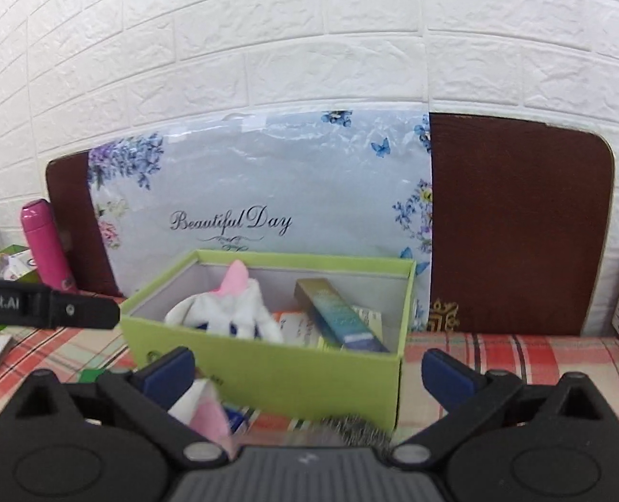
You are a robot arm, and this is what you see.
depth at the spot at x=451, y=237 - 355 millimeters
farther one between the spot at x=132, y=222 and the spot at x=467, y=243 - the spot at x=132, y=222
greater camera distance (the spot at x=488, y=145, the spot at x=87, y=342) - the spot at x=87, y=342
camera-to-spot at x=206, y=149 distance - 400 millimeters
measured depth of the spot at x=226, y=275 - 419 millimeters
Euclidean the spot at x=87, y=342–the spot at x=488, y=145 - 553 millimeters
